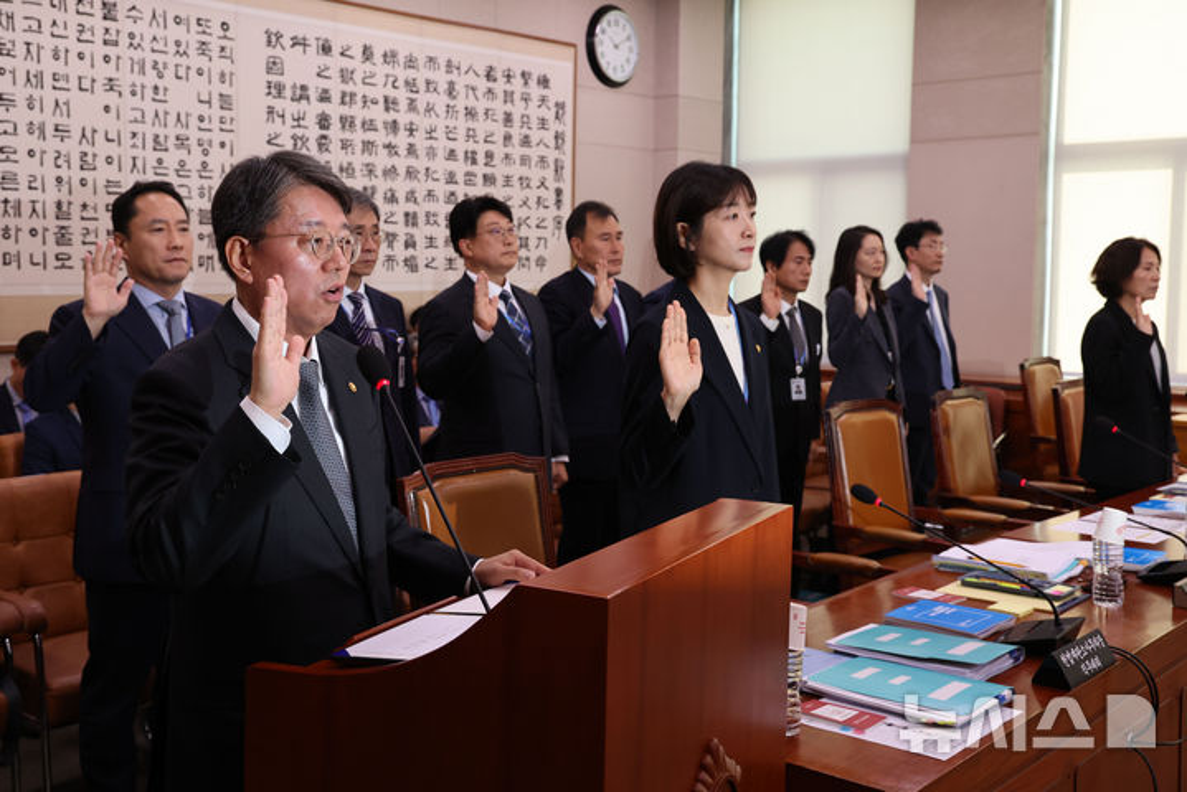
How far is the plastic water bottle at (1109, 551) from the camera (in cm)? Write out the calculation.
Edges: (1109, 507), (1107, 607)
Physical size across the line of sight ≈ 19.9 cm
Size in the image = √((1109 - 1107)² + (607 - 507)²) = 100 px
Focal length ≈ 1110 px
Depth = focal length × physical size / size in the image = 1110 × 19.9 / 100 = 220.9 cm
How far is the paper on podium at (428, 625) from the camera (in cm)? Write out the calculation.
Edges: (341, 657), (513, 586)
Physical size across the line of sight ≈ 20.5 cm
Size in the image = √((513 - 341)² + (657 - 586)²) = 186 px
Depth = focal length × physical size / size in the image = 1110 × 20.5 / 186 = 122.3 cm
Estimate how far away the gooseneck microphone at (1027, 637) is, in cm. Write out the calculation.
Edges: (860, 483), (1057, 649)
Physical size across the line of sight ≈ 43.2 cm
Size in the image = √((1057 - 860)² + (649 - 483)²) = 258 px
Depth = focal length × physical size / size in the image = 1110 × 43.2 / 258 = 185.9 cm
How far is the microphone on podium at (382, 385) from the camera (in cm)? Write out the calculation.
Edges: (370, 346), (485, 613)
Physical size across the line of sight ≈ 40.2 cm
Size in the image = √((485 - 370)² + (613 - 346)²) = 291 px
Depth = focal length × physical size / size in the image = 1110 × 40.2 / 291 = 153.3 cm
